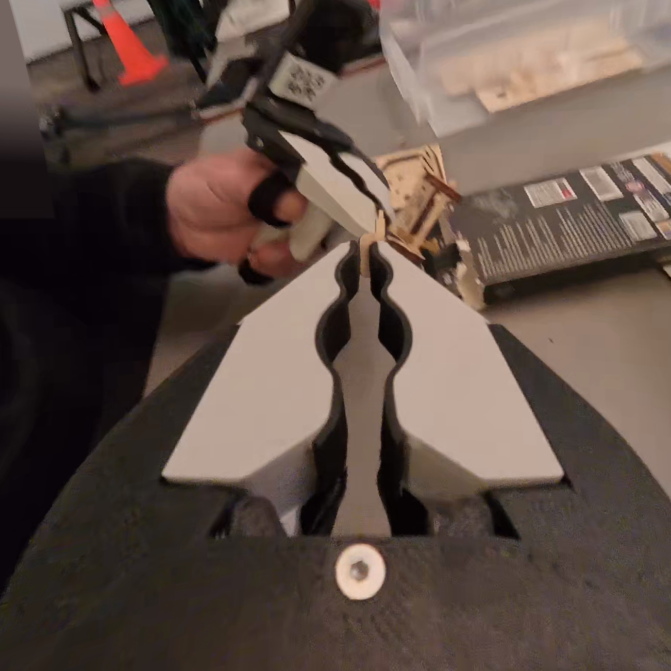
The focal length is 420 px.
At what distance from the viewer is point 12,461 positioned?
0.957 ft

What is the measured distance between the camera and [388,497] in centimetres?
24.5

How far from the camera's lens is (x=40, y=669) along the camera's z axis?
0.160 feet

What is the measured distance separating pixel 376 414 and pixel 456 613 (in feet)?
0.74

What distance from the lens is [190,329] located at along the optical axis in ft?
1.22

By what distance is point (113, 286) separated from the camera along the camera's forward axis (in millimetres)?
433

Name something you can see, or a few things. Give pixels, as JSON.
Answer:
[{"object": "clear plastic bin", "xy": [538, 42]}]

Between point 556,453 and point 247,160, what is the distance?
260 millimetres

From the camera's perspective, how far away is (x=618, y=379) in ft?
0.78

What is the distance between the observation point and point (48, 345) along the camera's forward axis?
1.136 ft

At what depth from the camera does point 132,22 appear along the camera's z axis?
3802mm

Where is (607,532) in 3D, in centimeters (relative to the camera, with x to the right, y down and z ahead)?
(3.8, 2.7, 5.8)

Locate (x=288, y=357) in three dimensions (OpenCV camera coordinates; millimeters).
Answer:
(-9, 4, 87)
